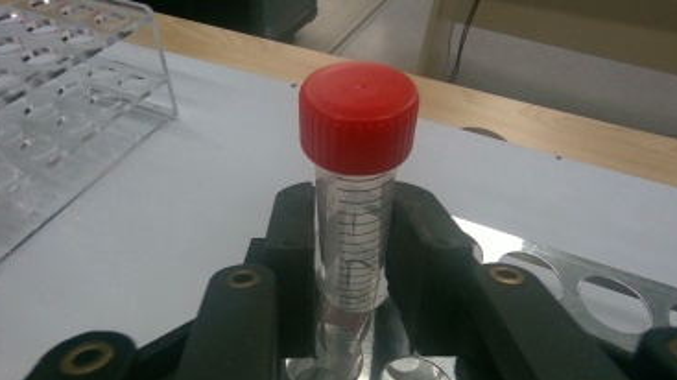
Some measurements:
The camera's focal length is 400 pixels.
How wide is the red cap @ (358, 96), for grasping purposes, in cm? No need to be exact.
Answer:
about 2cm
